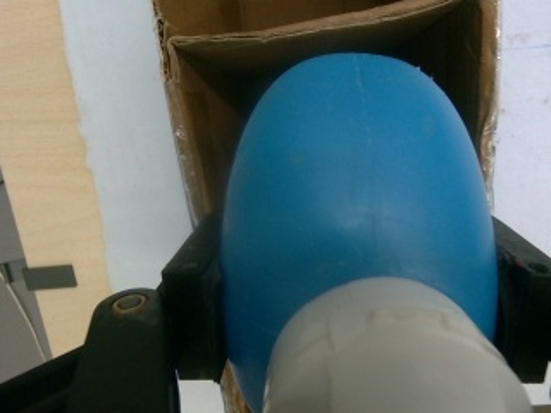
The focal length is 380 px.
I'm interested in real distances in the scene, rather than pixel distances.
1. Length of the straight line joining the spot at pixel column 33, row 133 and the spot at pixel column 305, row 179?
~32.6 centimetres.
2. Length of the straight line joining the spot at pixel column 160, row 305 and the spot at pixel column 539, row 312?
~7.5 centimetres.
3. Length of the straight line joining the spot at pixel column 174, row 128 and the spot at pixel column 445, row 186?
~8.6 centimetres.
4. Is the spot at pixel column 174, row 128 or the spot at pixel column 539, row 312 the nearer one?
The spot at pixel column 539, row 312.
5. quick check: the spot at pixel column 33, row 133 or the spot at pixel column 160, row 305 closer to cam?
The spot at pixel column 160, row 305.
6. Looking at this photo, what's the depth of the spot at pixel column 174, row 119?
~12.2 centimetres.
